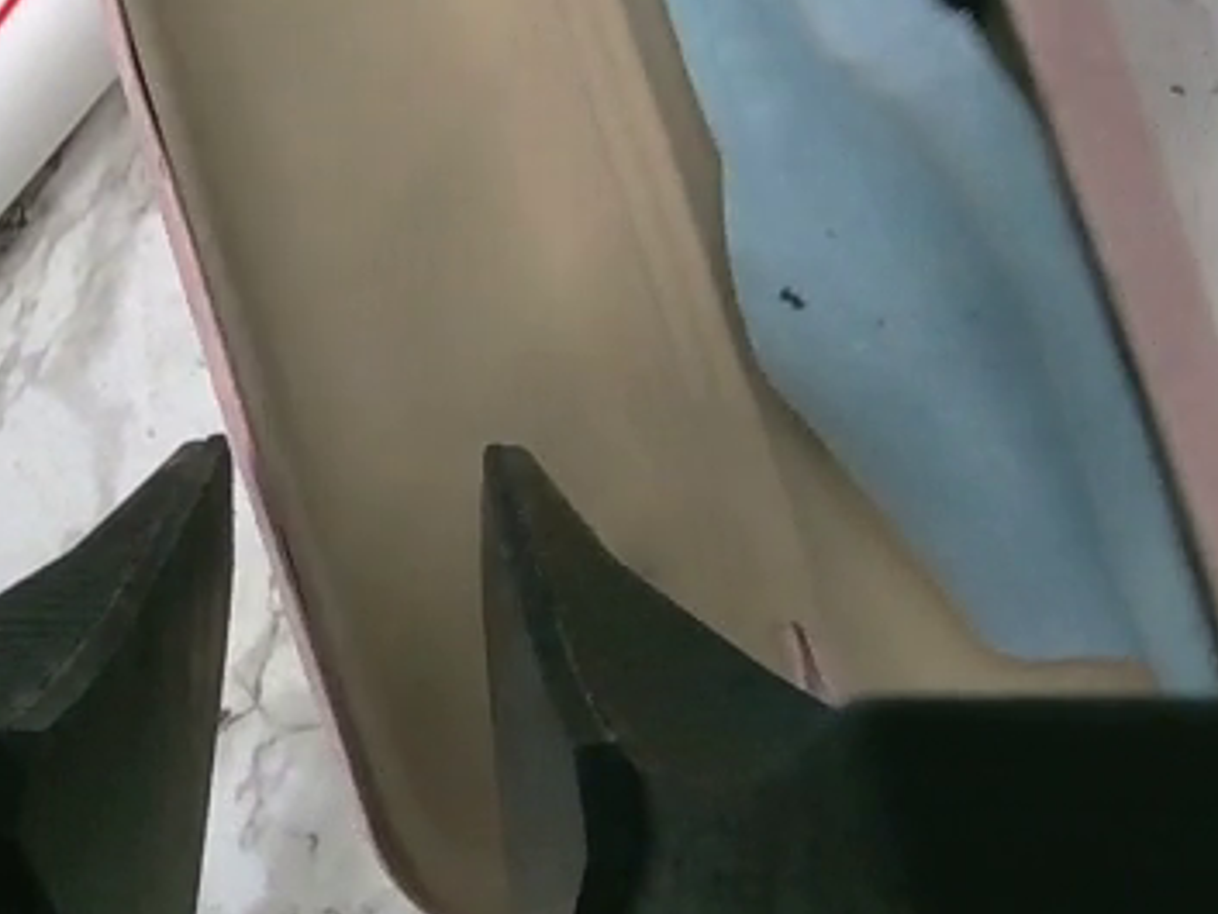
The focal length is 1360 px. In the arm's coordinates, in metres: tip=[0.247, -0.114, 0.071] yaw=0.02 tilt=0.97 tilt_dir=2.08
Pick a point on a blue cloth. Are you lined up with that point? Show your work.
Blue cloth: pixel (916, 287)
Where the gripper would land, going straight down: (357, 477)
Error right in the image ≈ 0.054 m
Error up in the image ≈ 0.022 m
Image right, in the arm's axes = (cos(yaw), sin(yaw)) = (cos(0.02), sin(0.02)) = (1.000, 0.020)
Image up, in the arm's axes = (-sin(yaw), cos(yaw)) = (-0.020, 1.000)
Move = error right * image right + error up * image up = 0.054 * (1.000, 0.020) + 0.022 * (-0.020, 1.000) = (0.054, 0.023) m
New position = tip + move = (0.247, -0.114) + (0.054, 0.023) = (0.301, -0.091) m
Distance to move = sqrt(0.054^2 + 0.023^2) = 0.059 m
Lined up (within 0.02 m)? 0.059 >= 0.02, so no
